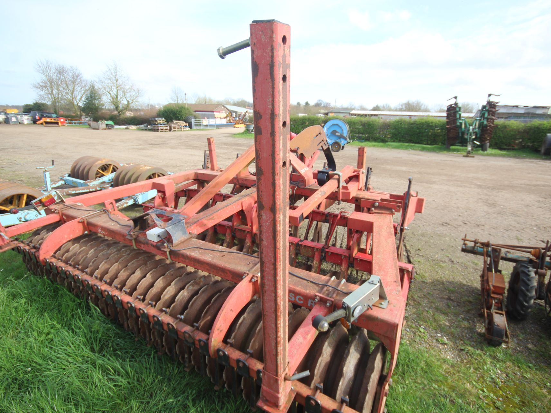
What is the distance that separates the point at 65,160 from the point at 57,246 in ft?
41.4

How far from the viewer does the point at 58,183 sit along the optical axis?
20.6 feet

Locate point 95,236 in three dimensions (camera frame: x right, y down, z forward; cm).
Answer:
(-174, 29, 299)

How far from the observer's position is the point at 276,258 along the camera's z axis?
3.68ft

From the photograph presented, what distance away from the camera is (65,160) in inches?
508

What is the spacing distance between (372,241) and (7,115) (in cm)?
5377

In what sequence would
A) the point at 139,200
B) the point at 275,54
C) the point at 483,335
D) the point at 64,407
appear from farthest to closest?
the point at 139,200, the point at 483,335, the point at 64,407, the point at 275,54

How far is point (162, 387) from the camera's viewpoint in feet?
7.03

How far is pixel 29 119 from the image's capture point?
1627 inches

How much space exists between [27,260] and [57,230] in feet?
2.78

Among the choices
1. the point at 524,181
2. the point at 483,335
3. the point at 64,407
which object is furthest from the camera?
the point at 524,181

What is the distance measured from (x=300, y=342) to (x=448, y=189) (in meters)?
8.53

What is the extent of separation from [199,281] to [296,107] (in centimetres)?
5699

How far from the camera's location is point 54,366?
7.46 ft

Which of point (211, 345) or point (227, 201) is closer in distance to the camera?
point (211, 345)

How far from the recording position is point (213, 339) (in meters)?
1.73

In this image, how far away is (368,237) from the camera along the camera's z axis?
4015mm

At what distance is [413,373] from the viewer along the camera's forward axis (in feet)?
7.78

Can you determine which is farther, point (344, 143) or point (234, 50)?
point (344, 143)

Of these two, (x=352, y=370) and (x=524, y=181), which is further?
(x=524, y=181)

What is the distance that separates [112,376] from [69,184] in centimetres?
545

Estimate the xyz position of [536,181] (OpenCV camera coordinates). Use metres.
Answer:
(8.48, -0.81, 9.63)

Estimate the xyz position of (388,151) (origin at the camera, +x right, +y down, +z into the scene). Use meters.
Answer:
(6.59, -3.22, 17.50)
